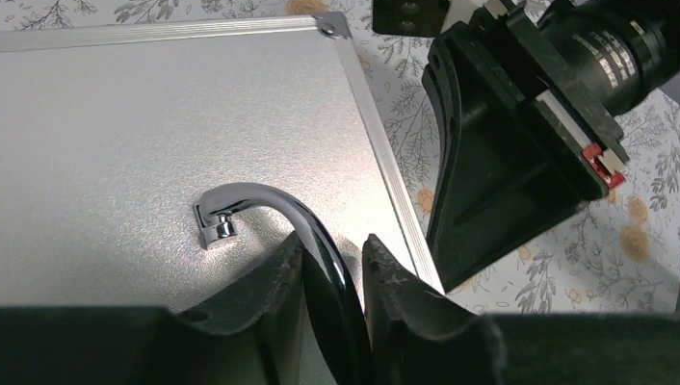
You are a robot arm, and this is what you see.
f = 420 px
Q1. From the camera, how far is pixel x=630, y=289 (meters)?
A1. 0.406m

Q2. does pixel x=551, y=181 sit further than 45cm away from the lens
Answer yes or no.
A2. No

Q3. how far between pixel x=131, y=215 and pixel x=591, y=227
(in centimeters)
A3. 42.5cm

